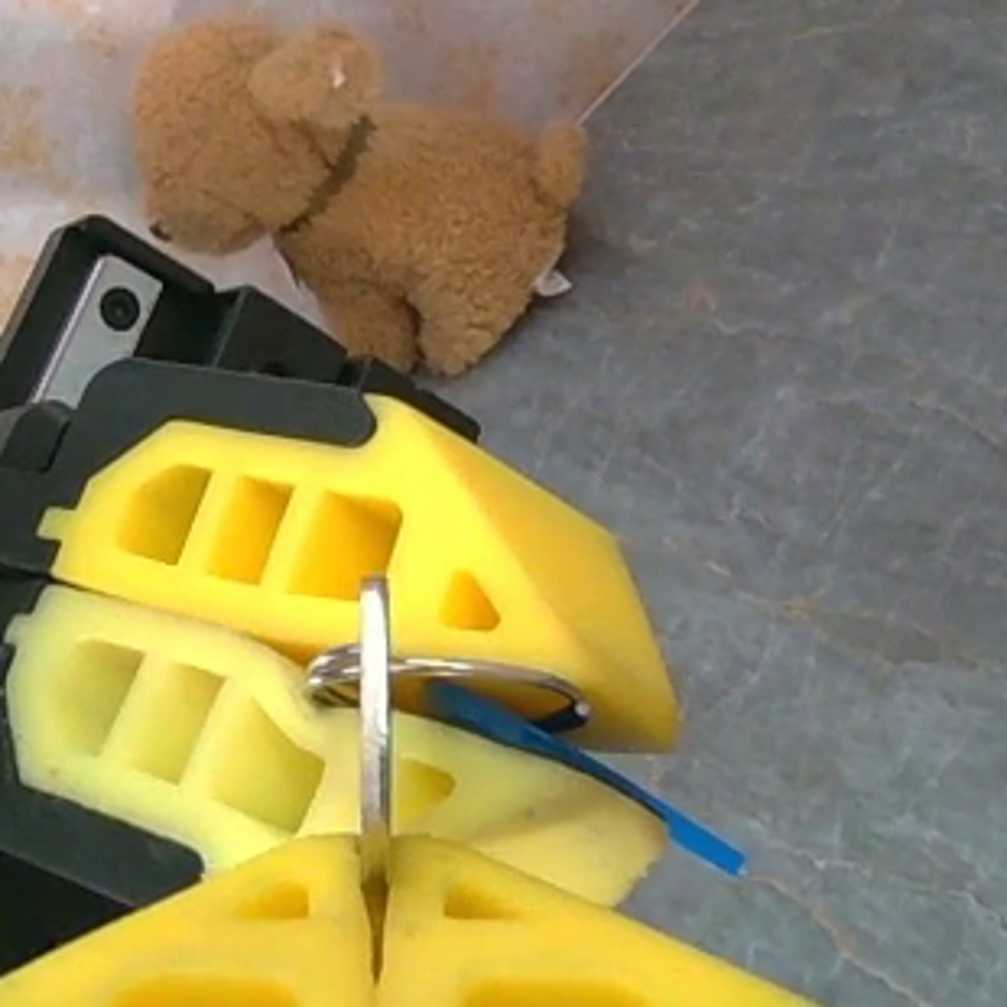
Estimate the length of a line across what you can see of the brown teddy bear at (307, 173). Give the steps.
Actual size: about 23.2 cm
Edges: (134, 100), (556, 278)
Apparent size = sqrt((556 - 134)^2 + (278 - 100)^2) = 458 px
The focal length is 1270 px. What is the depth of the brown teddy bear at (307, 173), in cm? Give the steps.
Depth = focal length * actual size / apparent size = 1270 * 23.2 / 458 = 64.3 cm
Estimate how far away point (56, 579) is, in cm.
13.1
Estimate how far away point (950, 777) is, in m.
0.43
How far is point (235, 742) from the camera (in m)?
0.11
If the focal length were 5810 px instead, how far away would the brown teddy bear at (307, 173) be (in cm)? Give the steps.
Depth = focal length * actual size / apparent size = 5810 * 23.2 / 458 = 294.3 cm
